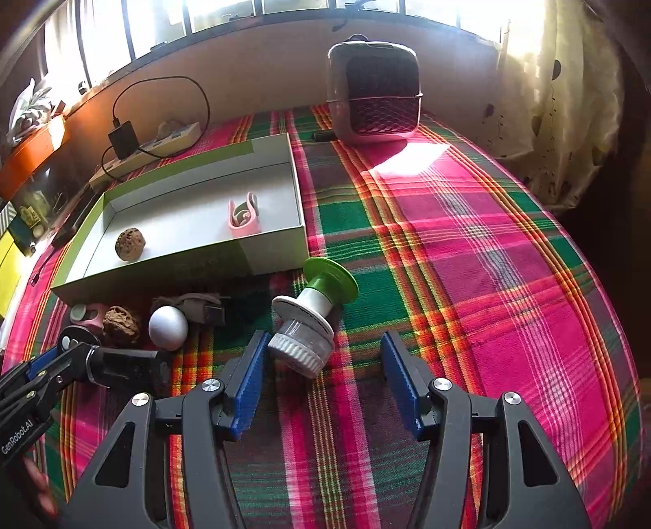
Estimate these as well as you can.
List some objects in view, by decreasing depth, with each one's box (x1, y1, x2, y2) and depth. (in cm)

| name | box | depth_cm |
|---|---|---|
| white power strip | [90, 122, 201, 189] | 32.1 |
| green white shallow box | [52, 134, 309, 305] | 21.5 |
| pink plastic clip | [228, 192, 261, 238] | 18.0 |
| brown walnut | [115, 228, 146, 261] | 16.3 |
| white egg | [149, 306, 188, 351] | 11.6 |
| brown walnut | [103, 306, 140, 347] | 11.2 |
| green and white grinder | [268, 257, 359, 379] | 10.7 |

